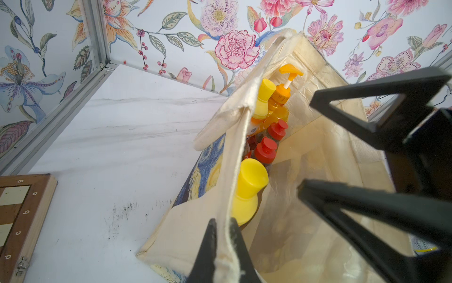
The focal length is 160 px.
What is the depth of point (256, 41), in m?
0.55
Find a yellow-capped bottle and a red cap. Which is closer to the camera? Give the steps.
Yellow-capped bottle: pixel (253, 176), depth ≈ 12.8 cm
Red cap: pixel (266, 148), depth ≈ 22.1 cm
Depths: 12.8 < 22.1
Closer to the camera: yellow-capped bottle
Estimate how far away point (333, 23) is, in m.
0.53
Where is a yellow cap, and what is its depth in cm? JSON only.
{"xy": [267, 87], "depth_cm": 25.9}
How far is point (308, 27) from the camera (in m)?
0.53
